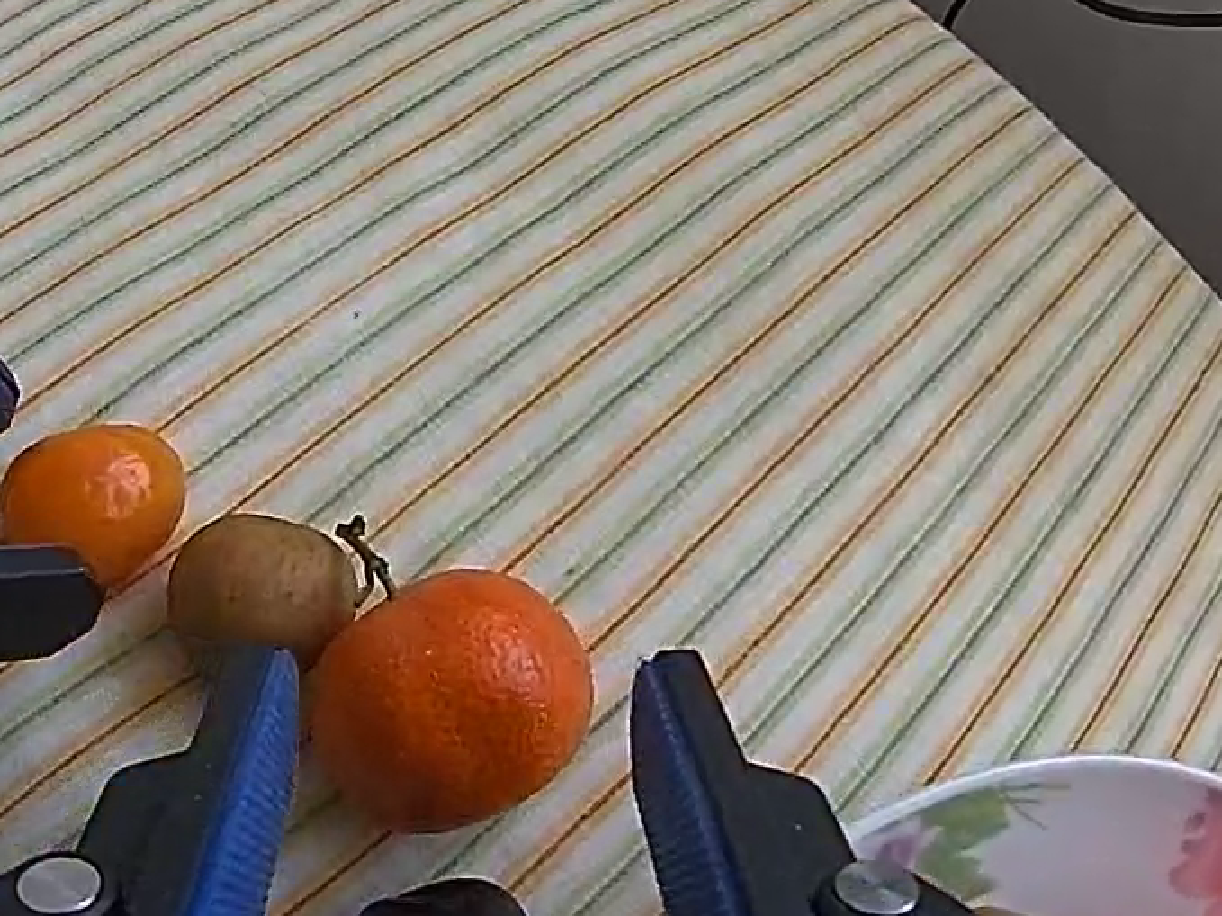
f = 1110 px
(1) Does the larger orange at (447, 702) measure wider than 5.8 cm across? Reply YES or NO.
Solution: NO
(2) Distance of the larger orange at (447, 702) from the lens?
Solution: That's 5.2 in.
